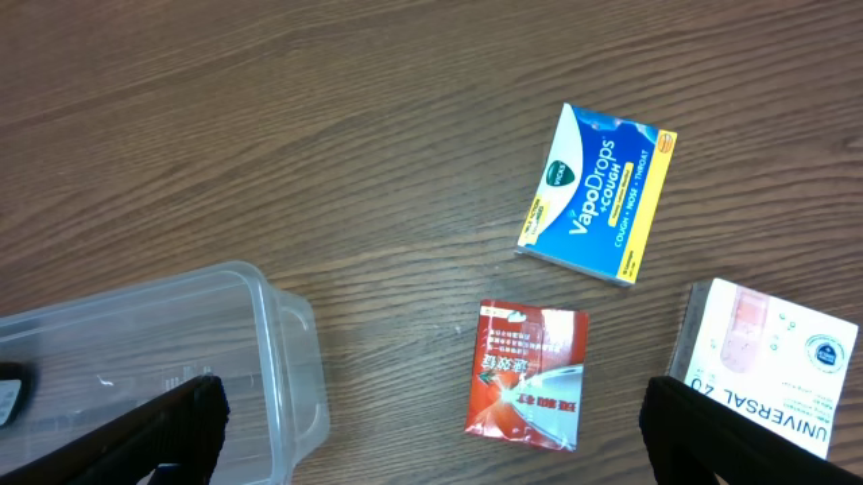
Operator: I'm aiming for the container located at <112, 348>: left or right from here?
Robot: The container located at <112, 348>? left.
Operator: Measured only along the gripper's pointing direction, how far away from the fingertips is the container located at <112, 348>?
Robot: 21.5 cm from the fingertips.
